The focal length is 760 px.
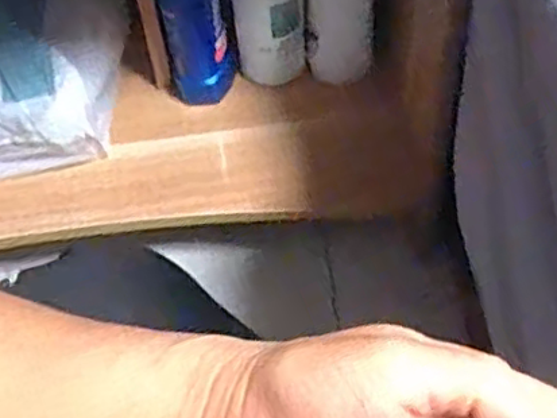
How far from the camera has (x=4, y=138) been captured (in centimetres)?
74.6

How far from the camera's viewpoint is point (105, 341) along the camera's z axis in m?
0.274

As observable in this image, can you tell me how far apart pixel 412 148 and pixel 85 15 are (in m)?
0.355

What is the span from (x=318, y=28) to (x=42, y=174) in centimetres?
32.1

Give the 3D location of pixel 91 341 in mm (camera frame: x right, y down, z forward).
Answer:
(-65, 46, 275)

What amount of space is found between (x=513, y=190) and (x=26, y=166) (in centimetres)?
49.0

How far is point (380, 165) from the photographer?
2.429ft

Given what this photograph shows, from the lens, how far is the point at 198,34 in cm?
79.6

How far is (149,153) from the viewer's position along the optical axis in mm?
812

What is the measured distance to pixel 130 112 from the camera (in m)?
0.829

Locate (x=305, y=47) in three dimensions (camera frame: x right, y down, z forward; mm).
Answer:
(30, -174, 807)

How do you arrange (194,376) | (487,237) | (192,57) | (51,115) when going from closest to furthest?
(194,376)
(487,237)
(51,115)
(192,57)

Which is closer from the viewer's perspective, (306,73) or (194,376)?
(194,376)

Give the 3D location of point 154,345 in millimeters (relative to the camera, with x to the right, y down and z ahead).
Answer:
(-42, 47, 269)

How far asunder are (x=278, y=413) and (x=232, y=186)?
554 millimetres

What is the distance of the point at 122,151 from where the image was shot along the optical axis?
0.816 meters

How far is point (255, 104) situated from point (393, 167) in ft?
0.607

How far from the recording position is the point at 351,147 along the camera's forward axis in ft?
2.530

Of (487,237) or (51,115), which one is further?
(51,115)

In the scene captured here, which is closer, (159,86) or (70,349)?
(70,349)

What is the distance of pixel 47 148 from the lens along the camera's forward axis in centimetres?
76.3

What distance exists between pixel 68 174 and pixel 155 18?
0.606 feet

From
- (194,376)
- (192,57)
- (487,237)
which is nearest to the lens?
(194,376)
